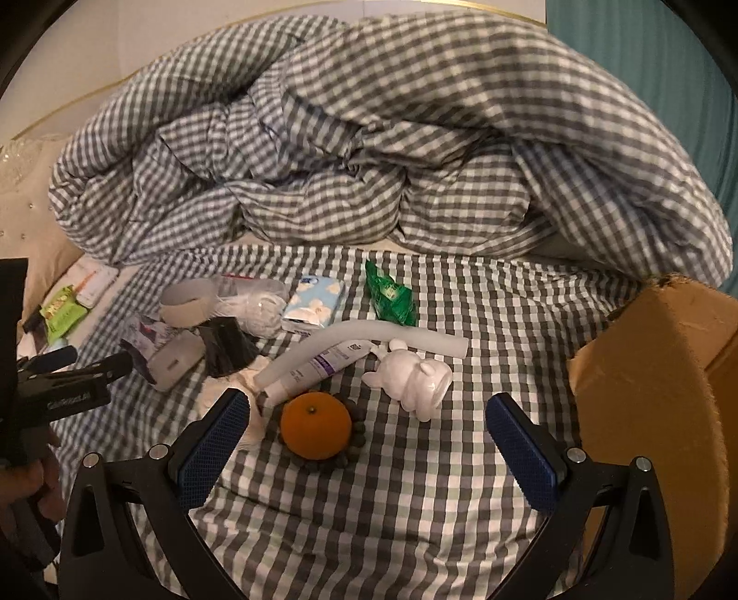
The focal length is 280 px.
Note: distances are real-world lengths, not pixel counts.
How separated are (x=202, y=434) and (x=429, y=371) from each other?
17.3cm

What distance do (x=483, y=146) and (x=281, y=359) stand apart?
1.131 feet

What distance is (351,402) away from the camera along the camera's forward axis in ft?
0.80

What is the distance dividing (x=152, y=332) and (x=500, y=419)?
0.33m

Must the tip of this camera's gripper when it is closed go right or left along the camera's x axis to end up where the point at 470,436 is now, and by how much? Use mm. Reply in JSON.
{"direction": "right", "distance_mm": 84}

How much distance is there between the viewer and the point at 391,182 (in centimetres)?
34.7

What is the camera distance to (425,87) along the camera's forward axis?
0.22m

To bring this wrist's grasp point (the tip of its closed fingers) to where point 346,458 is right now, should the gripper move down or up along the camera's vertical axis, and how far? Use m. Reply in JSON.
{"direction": "down", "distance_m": 0.083}

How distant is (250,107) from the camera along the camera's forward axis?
1.087 ft

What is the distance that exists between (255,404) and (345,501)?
0.11 meters

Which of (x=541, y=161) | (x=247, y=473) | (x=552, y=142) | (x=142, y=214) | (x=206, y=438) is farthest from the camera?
(x=142, y=214)

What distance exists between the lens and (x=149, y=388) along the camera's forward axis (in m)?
0.24

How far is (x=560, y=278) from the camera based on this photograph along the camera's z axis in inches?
12.44

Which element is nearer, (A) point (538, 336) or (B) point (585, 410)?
(B) point (585, 410)

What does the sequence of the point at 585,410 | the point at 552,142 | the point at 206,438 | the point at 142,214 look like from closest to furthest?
the point at 206,438
the point at 585,410
the point at 552,142
the point at 142,214

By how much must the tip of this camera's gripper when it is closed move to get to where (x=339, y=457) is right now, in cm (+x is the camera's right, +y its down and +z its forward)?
(-2.5, 8.2, 7.8)

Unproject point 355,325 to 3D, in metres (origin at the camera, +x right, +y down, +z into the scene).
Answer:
(-0.014, 0.015, 0.290)

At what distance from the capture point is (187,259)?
15.83 inches

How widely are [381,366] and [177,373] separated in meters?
0.21

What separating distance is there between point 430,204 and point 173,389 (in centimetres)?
37.9

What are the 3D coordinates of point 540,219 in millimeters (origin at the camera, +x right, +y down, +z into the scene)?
(225, -119, 314)

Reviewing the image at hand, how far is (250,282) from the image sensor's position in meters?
0.29

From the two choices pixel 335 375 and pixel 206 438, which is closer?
pixel 206 438

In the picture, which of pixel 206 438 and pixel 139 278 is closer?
pixel 206 438

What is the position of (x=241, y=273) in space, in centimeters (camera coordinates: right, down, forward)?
(-18.0, -5.0, 37.1)

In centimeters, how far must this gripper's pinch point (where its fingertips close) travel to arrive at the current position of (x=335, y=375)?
14.2

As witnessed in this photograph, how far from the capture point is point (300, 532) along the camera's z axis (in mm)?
163
